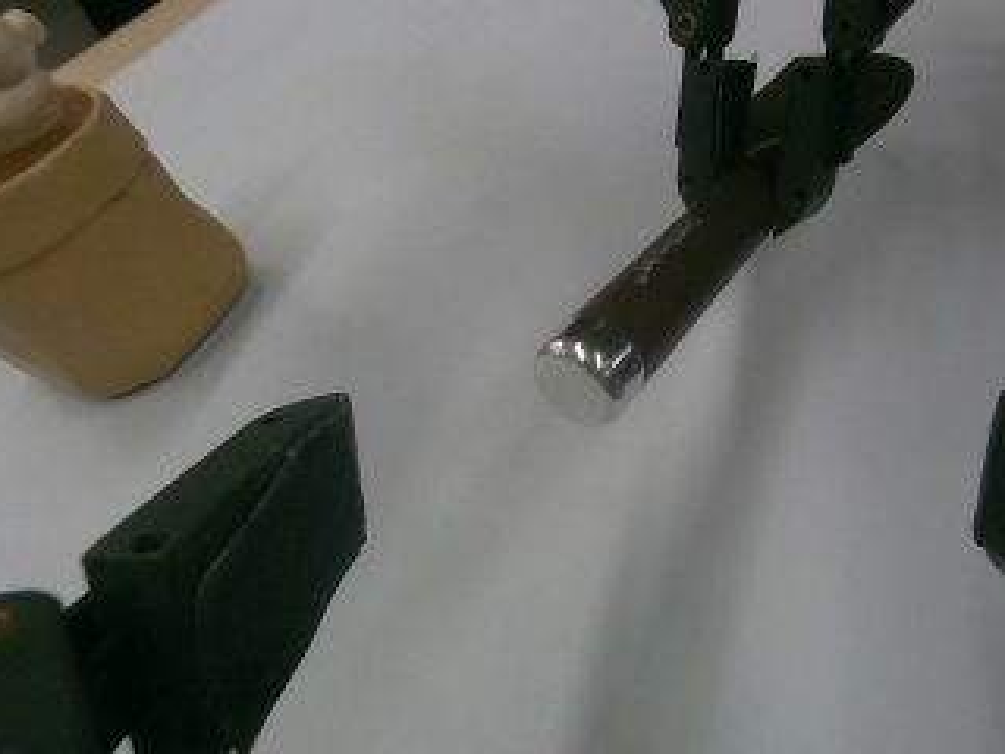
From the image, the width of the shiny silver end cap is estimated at 0.018 metres.
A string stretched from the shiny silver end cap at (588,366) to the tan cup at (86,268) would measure 0.175 metres.
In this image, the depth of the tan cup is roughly 0.202 metres.
